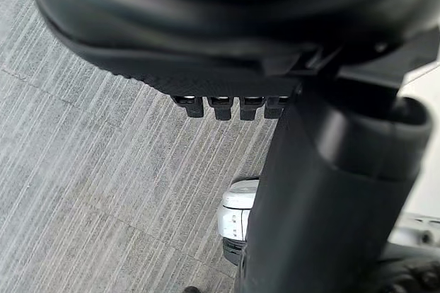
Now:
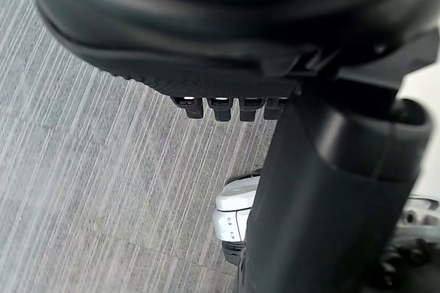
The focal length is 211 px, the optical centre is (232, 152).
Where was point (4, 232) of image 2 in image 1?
[11, 197]
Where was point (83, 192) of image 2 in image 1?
[92, 170]
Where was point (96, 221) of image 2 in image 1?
[101, 200]
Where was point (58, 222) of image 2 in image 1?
[64, 195]
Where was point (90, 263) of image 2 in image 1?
[89, 240]
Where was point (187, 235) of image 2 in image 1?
[188, 227]
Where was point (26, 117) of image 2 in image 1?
[48, 90]
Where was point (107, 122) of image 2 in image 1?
[125, 105]
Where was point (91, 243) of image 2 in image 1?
[93, 220]
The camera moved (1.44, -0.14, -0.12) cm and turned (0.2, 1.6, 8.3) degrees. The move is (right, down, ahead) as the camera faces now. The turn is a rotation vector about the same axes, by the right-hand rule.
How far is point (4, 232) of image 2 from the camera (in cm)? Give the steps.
Match in image 1: (11, 197)
Lens distortion: too large to triangulate
Depth ≈ 58.4 cm
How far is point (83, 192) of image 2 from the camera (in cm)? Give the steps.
Match in image 1: (92, 170)
Lens distortion: small
With the camera's turn undone = (92, 170) rotated by (-0.2, -1.6, -8.3) degrees = (88, 192)
Disparity in x = 88 - 83 = 5 px, too small to triangulate
Depth ≈ 60.2 cm
